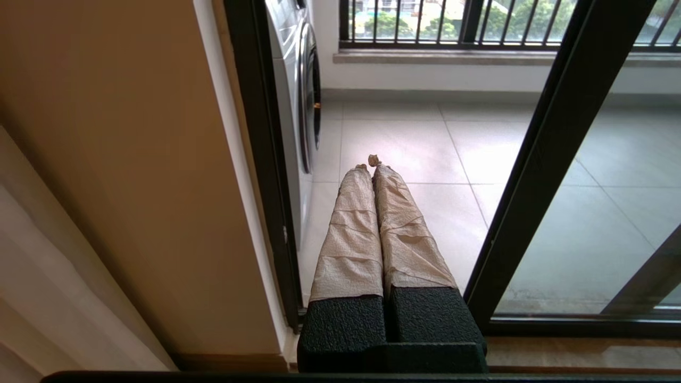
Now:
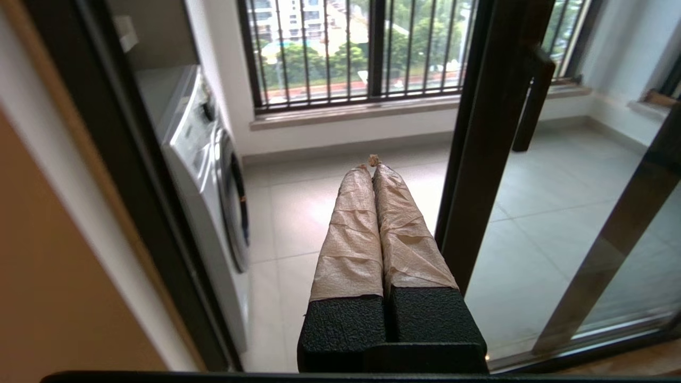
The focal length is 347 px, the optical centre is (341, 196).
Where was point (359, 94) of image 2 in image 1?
[449, 39]
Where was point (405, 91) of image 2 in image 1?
[501, 41]
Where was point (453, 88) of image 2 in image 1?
[556, 43]
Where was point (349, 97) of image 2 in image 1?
[438, 40]
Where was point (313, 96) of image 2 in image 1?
[400, 35]
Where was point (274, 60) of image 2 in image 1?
out of view
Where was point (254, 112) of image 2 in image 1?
[338, 44]
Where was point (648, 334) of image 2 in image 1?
out of view
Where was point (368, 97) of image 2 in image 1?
[459, 42]
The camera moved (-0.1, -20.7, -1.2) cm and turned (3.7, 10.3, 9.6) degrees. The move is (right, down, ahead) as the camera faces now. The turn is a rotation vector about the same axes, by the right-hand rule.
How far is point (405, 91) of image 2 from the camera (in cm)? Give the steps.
In image 1: (501, 41)
Lens distortion: small
Corrected for the turn = (501, 41) rotated by (-3.7, -10.3, -9.6) degrees = (404, 57)
Parallax in y = 57 − 91 = -34 px
Pixels from centre = 57 − 196 = -139 px
Depth = (focal length × move down − pixels from centre × move ahead) ÷ parallax = (347 × (-20.7) − (-139) × (-1.2)) ÷ (-34) = (-7182.9 − 166.8) ÷ (-34) = -7349.7 ÷ (-34) = 216.2 cm
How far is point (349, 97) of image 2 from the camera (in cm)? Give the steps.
In image 1: (438, 40)
Lens distortion: small
Corrected for the turn = (438, 40) rotated by (-3.7, -10.3, -9.6) degrees = (348, 62)
Parallax in y = 62 − 97 = -35 px
Pixels from centre = 62 − 196 = -134 px
Depth = (focal length × move down − pixels from centre × move ahead) ÷ parallax = (347 × (-20.7) − (-134) × (-1.2)) ÷ (-35) = (-7182.9 − 160.8) ÷ (-35) = -7343.7 ÷ (-35) = 209.8 cm
